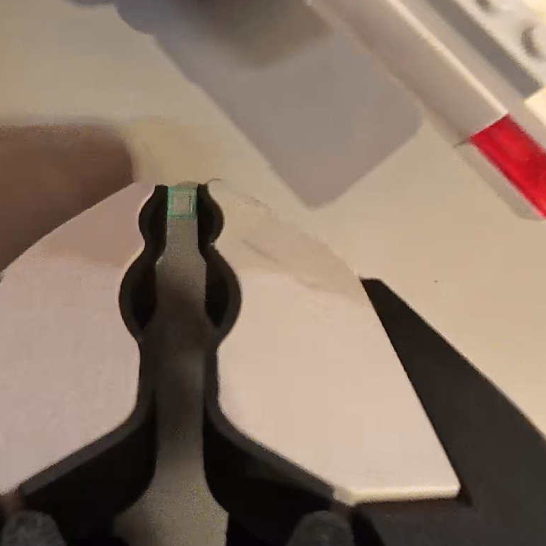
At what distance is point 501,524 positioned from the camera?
68 mm

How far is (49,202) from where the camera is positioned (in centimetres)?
14.9

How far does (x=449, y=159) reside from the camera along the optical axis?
17.8 centimetres

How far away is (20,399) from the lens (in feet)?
0.236

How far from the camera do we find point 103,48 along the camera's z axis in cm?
15.5
